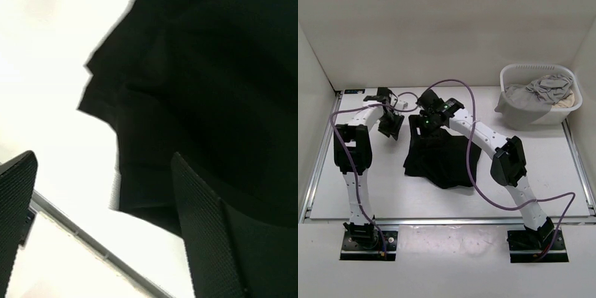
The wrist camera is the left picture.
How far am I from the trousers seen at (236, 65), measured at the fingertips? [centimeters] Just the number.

12.0

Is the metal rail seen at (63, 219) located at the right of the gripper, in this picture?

no

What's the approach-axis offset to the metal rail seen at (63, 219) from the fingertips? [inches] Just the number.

2.9

